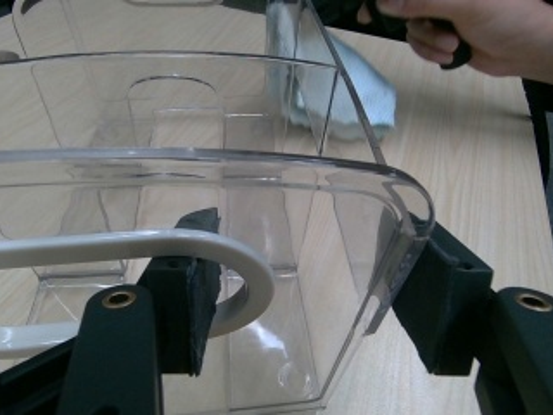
Give me the range from the camera to the spot at (329, 355).
(A) 4.0 inches
(B) 2.8 inches
A
Do you think the spot at (121, 95) or the organizer at pixel (161, 173) is closer to the camera?
(A) the organizer at pixel (161, 173)
(B) the spot at (121, 95)
A
Please tell me whether the spot at (14, 45) or the spot at (451, 199) is farther from the camera.
(A) the spot at (451, 199)
(B) the spot at (14, 45)
B
What is the depth value of the spot at (362, 180)?
(A) 5.1 inches
(B) 2.5 inches
B
